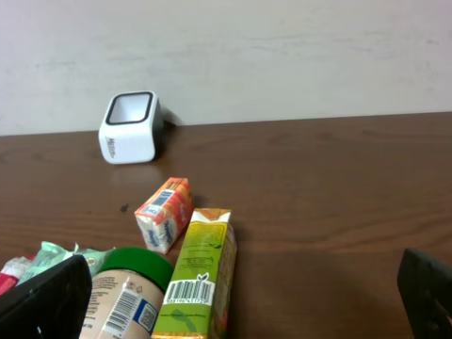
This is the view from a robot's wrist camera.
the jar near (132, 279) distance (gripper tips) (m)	0.158
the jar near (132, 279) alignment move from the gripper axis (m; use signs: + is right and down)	[-0.079, 0.096]
